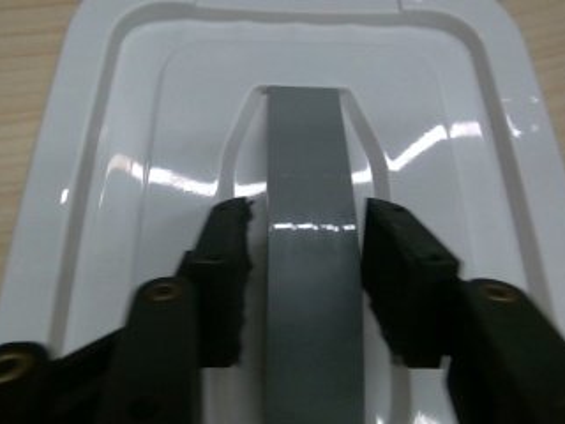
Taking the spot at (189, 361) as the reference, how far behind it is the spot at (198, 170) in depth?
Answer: about 3.1 inches
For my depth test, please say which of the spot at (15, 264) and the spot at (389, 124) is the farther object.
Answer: the spot at (389, 124)
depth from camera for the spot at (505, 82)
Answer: about 5.8 inches
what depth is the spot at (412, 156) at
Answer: about 5.3 inches
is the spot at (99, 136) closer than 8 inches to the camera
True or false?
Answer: true
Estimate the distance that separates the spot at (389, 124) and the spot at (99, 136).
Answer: about 4.0 inches
